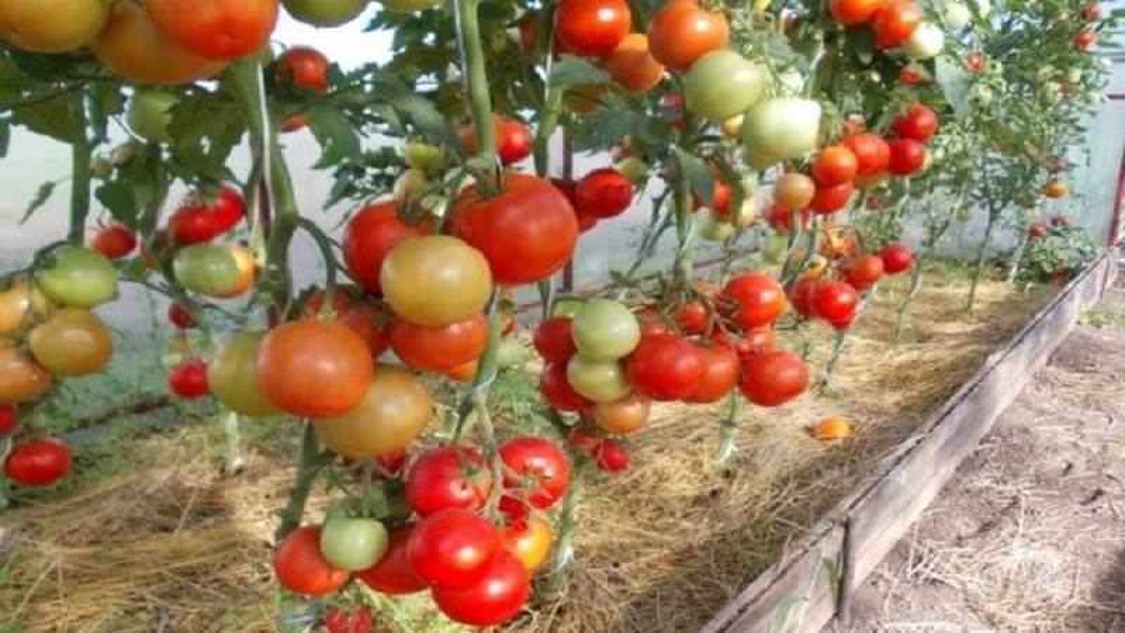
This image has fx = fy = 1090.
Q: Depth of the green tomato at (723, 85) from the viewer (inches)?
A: 36.1 inches.
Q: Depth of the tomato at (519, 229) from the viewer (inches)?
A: 25.1 inches.
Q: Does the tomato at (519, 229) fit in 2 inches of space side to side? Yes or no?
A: No.
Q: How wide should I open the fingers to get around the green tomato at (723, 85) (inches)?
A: 2.9 inches.
